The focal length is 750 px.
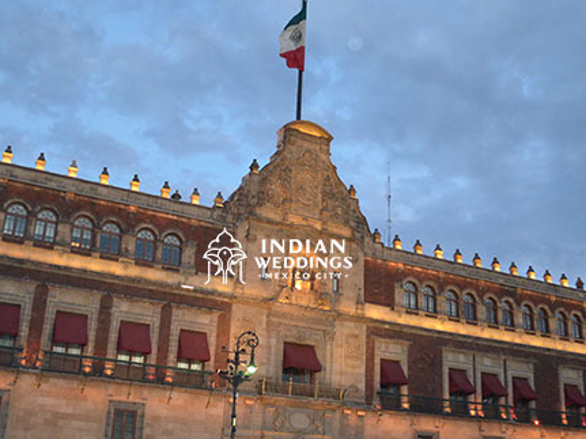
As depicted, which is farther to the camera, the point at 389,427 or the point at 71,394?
the point at 389,427

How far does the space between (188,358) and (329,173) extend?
13585 mm

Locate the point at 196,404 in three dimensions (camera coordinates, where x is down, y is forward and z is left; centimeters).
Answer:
(885, 3599, 462)

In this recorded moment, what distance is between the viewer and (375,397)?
1608 inches

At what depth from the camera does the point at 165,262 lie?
37.9 meters

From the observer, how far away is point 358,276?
4245 centimetres

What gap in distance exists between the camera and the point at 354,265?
42537mm

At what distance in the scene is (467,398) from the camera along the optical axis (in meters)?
44.5

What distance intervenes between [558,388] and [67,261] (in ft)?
103

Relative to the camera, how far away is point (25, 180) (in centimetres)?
3552

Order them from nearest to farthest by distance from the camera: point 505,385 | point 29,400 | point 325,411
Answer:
point 29,400, point 325,411, point 505,385

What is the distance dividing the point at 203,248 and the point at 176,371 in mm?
6536

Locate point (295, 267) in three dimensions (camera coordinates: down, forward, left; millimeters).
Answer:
(2570, 40635, -146)

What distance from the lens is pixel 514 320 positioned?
48.2 metres

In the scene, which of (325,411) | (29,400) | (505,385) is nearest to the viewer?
(29,400)

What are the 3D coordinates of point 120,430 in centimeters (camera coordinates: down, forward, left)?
(957, 3412, 784)

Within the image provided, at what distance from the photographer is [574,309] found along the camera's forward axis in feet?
167

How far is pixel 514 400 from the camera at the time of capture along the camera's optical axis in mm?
45829

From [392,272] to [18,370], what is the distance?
21.4 meters

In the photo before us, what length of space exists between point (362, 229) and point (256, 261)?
7.28 m

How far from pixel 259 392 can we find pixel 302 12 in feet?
72.9

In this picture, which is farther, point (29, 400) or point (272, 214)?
point (272, 214)
